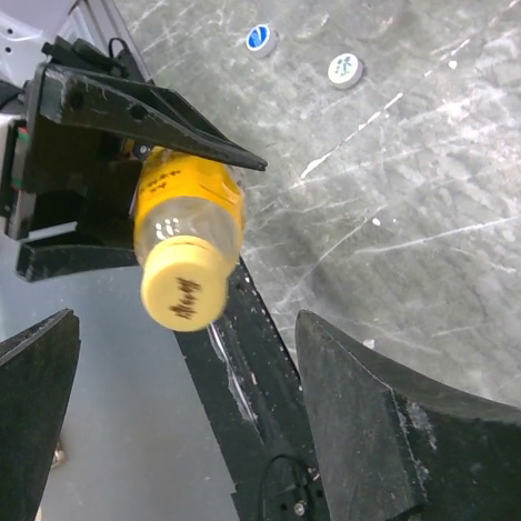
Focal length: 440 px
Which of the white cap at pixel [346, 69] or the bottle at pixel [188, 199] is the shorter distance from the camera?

the bottle

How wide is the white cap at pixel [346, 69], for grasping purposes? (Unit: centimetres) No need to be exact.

~3 cm

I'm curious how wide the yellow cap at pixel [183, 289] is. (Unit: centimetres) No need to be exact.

~3 cm

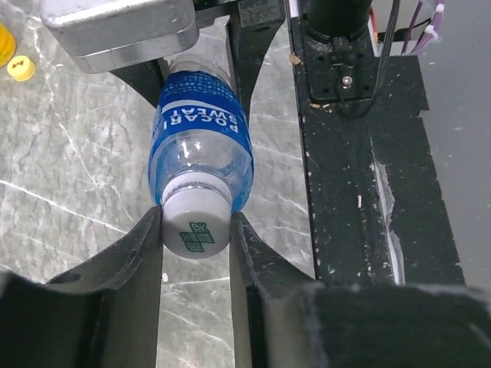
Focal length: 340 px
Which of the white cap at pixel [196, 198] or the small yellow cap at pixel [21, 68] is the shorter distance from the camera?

the white cap

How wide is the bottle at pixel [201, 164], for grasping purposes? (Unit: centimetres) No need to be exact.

~5 cm

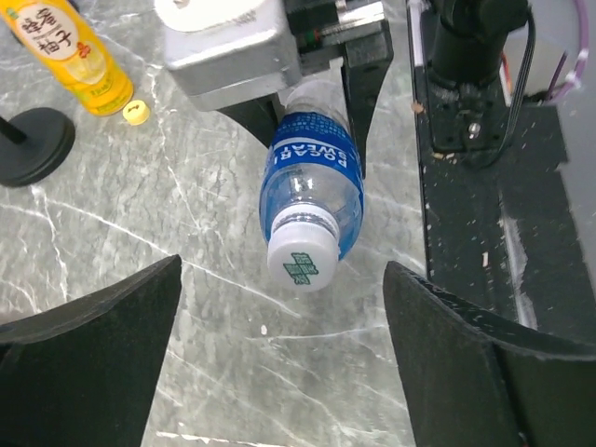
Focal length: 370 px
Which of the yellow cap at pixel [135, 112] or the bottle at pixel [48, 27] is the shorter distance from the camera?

the bottle

